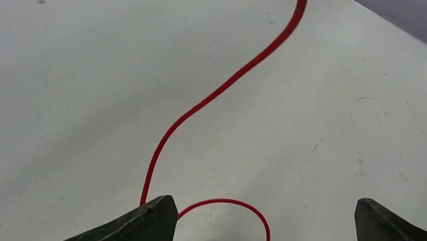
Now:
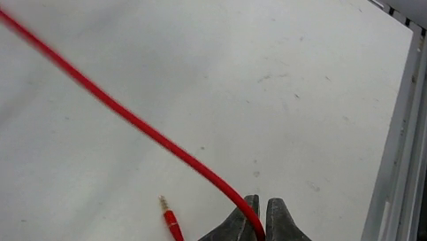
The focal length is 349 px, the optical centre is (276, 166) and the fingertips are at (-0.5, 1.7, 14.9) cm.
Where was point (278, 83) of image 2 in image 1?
[371, 103]
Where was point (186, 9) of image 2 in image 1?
[300, 49]
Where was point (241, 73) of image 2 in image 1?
[343, 93]
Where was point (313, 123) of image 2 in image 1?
[399, 133]
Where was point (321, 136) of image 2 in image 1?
[405, 142]
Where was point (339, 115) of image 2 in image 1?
[418, 129]
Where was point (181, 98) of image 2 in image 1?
[302, 107]
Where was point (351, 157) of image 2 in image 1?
out of view
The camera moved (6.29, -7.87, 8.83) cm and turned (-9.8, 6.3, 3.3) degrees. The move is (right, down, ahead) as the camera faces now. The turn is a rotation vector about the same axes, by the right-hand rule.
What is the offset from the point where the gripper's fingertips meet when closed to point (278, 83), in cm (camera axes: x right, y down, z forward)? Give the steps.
Same point in image 1: (371, 103)
Lens distortion: small
With the camera's turn undone = (371, 103) rotated by (9.8, -6.3, -3.3) degrees = (329, 37)
Parallax in x = 329 − 278 = 51 px
Pixels from centre = 329 − 276 = 53 px
Depth = (focal length × move right − pixels from centre × move ahead) ÷ parallax = (349 × 6.29 − 53 × 8.83) ÷ 51 = (2195.21 − 467.99) ÷ 51 = 1727.22 ÷ 51 = 33.9 cm
Right of the camera = (x − centre x) × depth ÷ focal length = (278 − 276) × 33.9 ÷ 349 = 0.2 cm
Down from the camera = (y − centre y) × depth ÷ focal length = (83 − 166) × 33.9 ÷ 349 = -8.1 cm
From the fingertips = (right, down, depth) − fingertips = (0.2, -8.1, 33.9) − (-0.5, 1.7, 14.9) = (0.7, -9.8, 19.0) cm
Would the fingertips close on that exact spot? no
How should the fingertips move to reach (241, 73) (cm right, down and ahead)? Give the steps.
Same point in image 1: (343, 93)
Lens distortion: small
With the camera's turn undone = (343, 93) rotated by (9.8, -6.3, -3.3) degrees = (300, 26)
Parallax in x = 300 − 241 = 59 px
Pixels from centre = 300 − 276 = 24 px
Depth = (focal length × move right − pixels from centre × move ahead) ÷ parallax = (349 × 6.29 − 24 × 8.83) ÷ 59 = (2195.21 − 211.92) ÷ 59 = 1983.29 ÷ 59 = 33.6 cm
Right of the camera = (x − centre x) × depth ÷ focal length = (241 − 276) × 33.6 ÷ 349 = -3.4 cm
Down from the camera = (y − centre y) × depth ÷ focal length = (73 − 166) × 33.6 ÷ 349 = -9.0 cm
From the fingertips = (right, down, depth) − fingertips = (-3.4, -9.0, 33.6) − (-0.5, 1.7, 14.9) = (-2.9, -10.7, 18.7) cm
Would the fingertips close on that exact spot? no
